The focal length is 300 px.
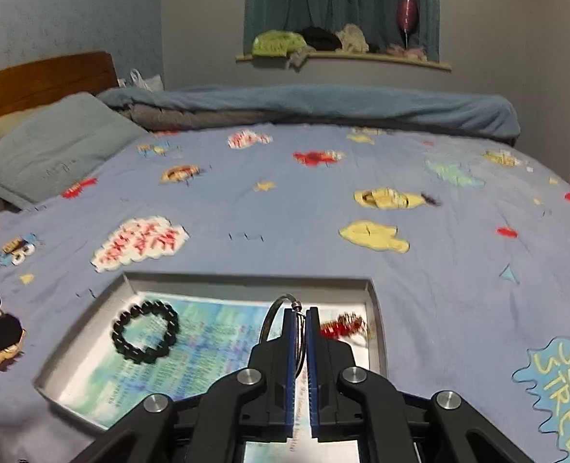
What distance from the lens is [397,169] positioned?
64.1 cm

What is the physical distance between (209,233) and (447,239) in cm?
35.5

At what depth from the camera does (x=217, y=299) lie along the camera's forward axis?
0.316 m

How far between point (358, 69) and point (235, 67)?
92.9 cm

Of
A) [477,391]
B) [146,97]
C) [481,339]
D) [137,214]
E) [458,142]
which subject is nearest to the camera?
[477,391]

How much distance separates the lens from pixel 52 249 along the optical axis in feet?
1.402

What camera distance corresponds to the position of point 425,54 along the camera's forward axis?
180.7 centimetres

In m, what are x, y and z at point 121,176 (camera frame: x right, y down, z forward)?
(-0.447, -0.154, 0.718)

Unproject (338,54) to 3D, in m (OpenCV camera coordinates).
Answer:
(0.378, -1.318, 1.905)

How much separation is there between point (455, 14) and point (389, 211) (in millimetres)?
2175

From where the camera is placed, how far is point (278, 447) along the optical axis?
0.170 m

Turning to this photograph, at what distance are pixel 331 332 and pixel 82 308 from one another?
0.309m

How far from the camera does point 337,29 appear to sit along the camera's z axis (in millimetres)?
2193

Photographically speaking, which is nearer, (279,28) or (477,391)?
(477,391)

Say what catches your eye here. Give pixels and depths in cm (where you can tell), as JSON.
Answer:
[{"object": "black bead bracelet", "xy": [145, 333]}, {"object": "thin silver ring bangle", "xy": [272, 313]}, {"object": "tray", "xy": [248, 281], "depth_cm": 30.1}]

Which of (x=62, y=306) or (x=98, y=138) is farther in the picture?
(x=98, y=138)

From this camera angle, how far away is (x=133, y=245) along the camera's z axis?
0.427 m

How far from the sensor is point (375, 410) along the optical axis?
0.200 ft
